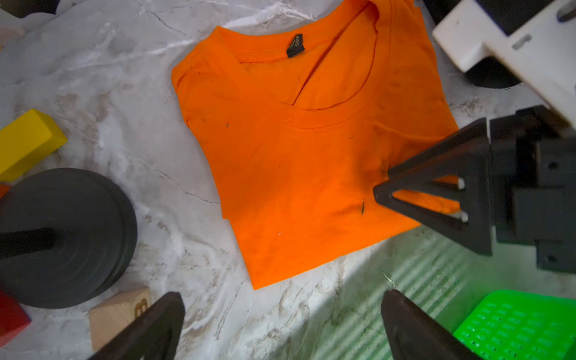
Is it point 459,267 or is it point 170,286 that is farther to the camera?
point 459,267

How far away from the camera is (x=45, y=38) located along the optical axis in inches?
7.52

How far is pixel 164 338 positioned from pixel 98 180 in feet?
0.536

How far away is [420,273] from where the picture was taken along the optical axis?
0.675ft

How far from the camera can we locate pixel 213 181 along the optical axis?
0.194 m

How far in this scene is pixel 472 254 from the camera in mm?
212

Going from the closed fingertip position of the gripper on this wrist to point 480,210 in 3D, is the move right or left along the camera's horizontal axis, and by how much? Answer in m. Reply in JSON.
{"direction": "right", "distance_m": 0.108}

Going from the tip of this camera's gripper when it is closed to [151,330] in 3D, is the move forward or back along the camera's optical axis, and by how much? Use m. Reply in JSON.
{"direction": "back", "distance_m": 0.026}

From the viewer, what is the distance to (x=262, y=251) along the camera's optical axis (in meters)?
0.186

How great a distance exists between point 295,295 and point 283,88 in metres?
0.188

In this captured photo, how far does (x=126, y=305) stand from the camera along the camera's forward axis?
0.155 metres

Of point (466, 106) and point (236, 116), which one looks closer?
point (236, 116)

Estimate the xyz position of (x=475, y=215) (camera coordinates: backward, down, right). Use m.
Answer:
(-0.114, 0.016, 0.108)

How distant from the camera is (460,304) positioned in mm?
207

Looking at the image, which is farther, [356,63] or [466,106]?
[466,106]

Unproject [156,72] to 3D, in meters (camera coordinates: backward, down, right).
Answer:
(-0.198, -0.104, -0.126)

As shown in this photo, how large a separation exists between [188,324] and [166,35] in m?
0.261

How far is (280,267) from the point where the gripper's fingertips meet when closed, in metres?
0.095

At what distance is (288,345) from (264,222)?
0.362ft

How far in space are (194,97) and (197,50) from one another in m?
0.041

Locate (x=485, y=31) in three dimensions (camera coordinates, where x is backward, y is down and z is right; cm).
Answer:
(-10.5, -7.5, 10.4)

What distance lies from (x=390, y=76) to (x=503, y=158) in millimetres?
133

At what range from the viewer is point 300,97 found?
0.196 meters

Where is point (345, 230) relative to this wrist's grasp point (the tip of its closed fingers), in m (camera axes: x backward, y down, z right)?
(-0.097, -0.010, 0.057)

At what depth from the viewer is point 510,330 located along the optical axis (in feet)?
0.570
